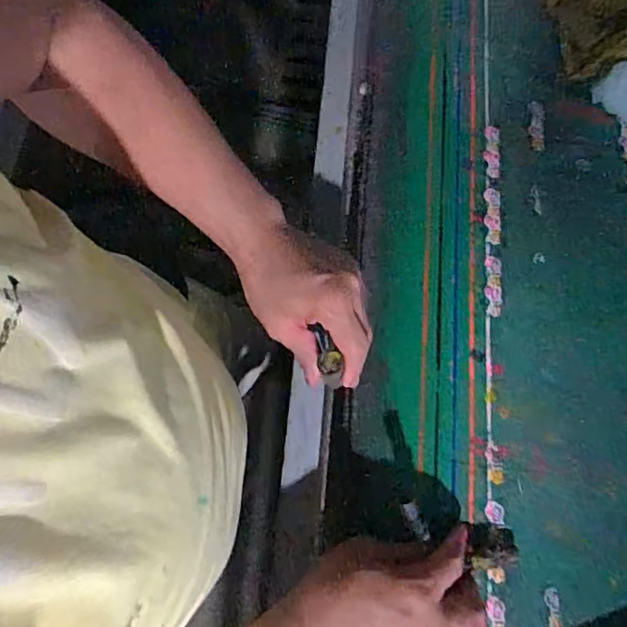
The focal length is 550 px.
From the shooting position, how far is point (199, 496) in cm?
35.3

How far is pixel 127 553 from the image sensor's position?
299mm

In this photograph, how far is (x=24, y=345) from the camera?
23.1 cm

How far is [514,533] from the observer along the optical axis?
1.708 feet

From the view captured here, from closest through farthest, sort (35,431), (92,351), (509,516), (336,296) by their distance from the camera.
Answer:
1. (35,431)
2. (92,351)
3. (336,296)
4. (509,516)

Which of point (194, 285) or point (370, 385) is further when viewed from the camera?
point (194, 285)

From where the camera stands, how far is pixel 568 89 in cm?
60.4

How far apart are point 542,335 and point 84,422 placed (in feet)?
1.447

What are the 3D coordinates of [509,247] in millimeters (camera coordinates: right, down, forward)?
(202, -71, 571)

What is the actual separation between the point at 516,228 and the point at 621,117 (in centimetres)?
19.0

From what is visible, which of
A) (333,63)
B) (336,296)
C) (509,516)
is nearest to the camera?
(336,296)

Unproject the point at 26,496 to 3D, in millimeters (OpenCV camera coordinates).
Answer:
(-124, 77, 245)

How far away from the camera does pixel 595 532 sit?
52.9 cm

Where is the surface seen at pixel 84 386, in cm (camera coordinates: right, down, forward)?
(-11.2, 3.4, 27.1)

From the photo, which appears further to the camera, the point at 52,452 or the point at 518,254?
the point at 518,254

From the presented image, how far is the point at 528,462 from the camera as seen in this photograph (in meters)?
0.532

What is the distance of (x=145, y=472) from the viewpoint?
12.10 inches

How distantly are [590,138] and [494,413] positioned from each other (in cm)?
32.5

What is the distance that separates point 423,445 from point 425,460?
0.013 meters

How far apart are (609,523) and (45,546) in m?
0.478

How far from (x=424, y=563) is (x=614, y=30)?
1.965 ft

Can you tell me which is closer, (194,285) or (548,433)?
(548,433)

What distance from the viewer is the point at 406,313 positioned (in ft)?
1.865
